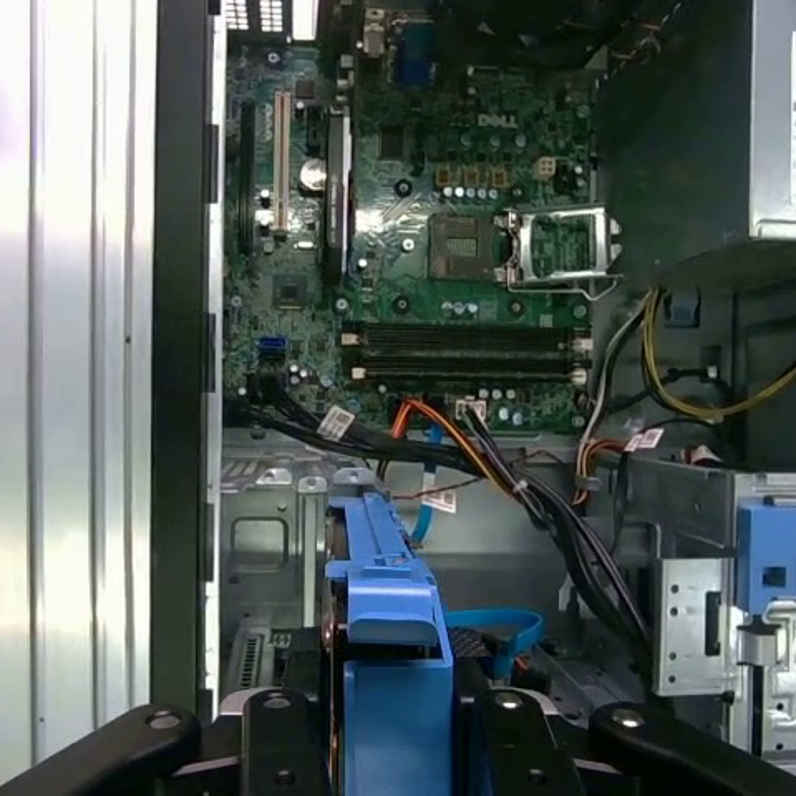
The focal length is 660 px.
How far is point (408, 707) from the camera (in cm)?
12.7
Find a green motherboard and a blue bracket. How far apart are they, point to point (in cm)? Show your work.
Green motherboard: at (417, 315), depth ≈ 42.3 cm
Blue bracket: at (398, 695), depth ≈ 12.7 cm
Offset across the image ≈ 12.0 cm
Depth offset = 42.3 - 12.7 = 29.6 cm
Straight-line distance = √(offset across the image² + depth offset²) = √(12.0² + 29.6²) = 31.9 cm
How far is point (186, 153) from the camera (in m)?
0.258
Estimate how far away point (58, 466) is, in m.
0.426
